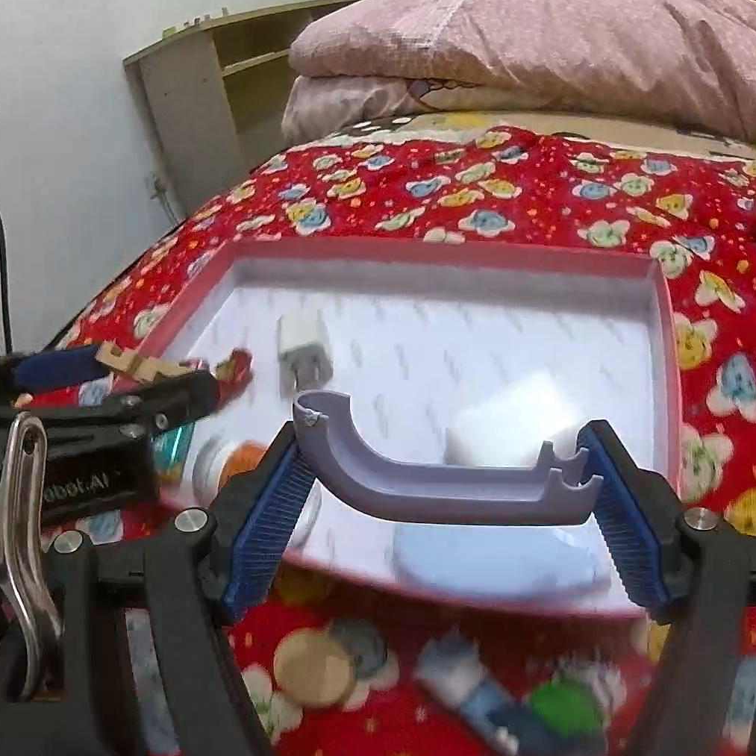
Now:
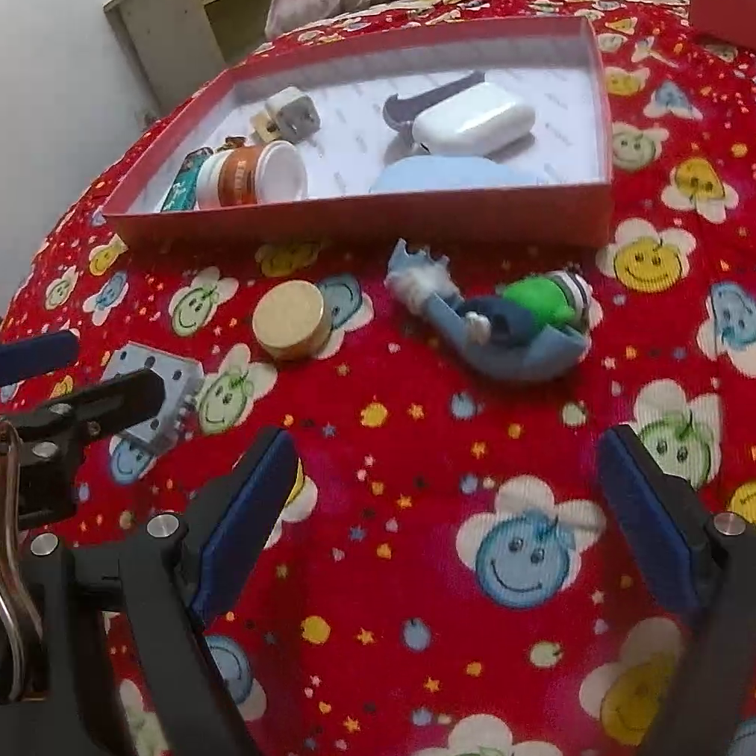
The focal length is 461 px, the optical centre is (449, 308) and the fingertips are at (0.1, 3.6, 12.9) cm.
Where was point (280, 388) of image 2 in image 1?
[306, 727]
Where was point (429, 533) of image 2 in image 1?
out of view
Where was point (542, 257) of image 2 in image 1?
[577, 632]
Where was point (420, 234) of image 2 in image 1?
[450, 608]
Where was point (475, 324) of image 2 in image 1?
[505, 742]
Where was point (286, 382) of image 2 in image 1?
[312, 724]
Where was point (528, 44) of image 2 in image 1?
[585, 281]
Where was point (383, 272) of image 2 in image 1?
[412, 659]
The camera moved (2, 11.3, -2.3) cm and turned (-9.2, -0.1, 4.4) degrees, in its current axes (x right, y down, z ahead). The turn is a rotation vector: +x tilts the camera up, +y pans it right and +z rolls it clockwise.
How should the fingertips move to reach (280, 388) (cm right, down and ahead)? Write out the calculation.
Match in image 1: (306, 727)
Lens distortion: too large to triangulate
Estimated depth ≈ 16.0 cm
Right of the camera ≈ -6.3 cm
Down from the camera ≈ 2.9 cm
Offset = (right, down, depth) − fingertips = (-6.3, 2.9, 16.0) − (0.1, 3.6, 12.9) = (-6.4, -0.7, 3.1) cm
Would closing now pinch that exact spot? no
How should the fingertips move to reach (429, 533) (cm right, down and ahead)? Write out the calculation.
Match in image 1: out of view, so can't triangulate
Estimated depth ≈ 12.3 cm
Right of the camera ≈ -0.6 cm
Down from the camera ≈ 6.6 cm
Offset = (right, down, depth) − fingertips = (-0.6, 6.6, 12.3) − (0.1, 3.6, 12.9) = (-0.7, 3.0, -0.6) cm
Would closing now pinch that exact spot? no
